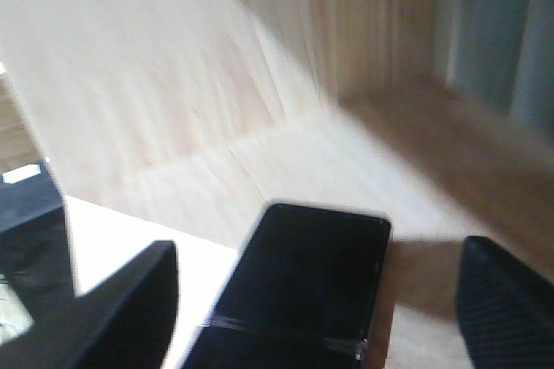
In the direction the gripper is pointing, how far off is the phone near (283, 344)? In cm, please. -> 8.0
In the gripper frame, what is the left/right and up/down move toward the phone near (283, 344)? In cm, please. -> left 1.6, down 9.5
